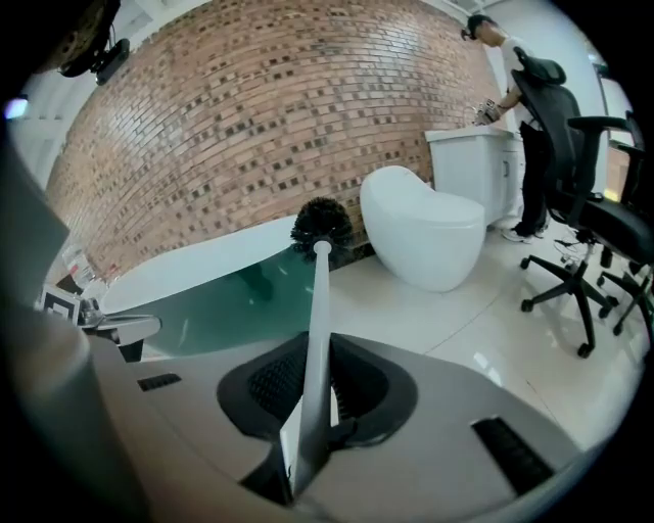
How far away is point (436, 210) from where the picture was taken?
21.35 inches

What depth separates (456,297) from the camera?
25.27 inches

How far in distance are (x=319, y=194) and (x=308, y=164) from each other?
0.203m

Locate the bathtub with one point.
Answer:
[203, 296]

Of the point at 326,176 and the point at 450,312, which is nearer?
the point at 450,312

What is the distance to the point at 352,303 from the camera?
871mm

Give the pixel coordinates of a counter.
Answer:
(465, 156)

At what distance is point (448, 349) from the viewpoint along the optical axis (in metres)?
0.463

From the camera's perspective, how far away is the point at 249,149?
2.548 feet

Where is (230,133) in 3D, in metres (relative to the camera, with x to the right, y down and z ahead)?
(-0.545, -0.735, 0.705)

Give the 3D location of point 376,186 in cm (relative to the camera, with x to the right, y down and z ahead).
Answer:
(29.7, -36.4, 75.4)

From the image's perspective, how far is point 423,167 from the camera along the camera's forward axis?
1.003 m

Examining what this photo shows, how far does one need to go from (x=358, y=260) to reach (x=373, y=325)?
618 millimetres

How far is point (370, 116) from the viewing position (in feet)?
2.617

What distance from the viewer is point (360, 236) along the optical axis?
116.6cm

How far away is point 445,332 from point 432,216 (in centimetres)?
51.0

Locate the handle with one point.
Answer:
(318, 327)

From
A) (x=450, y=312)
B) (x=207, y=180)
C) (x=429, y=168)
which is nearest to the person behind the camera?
(x=450, y=312)

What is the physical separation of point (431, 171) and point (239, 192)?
1481 millimetres

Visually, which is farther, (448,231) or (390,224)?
(390,224)
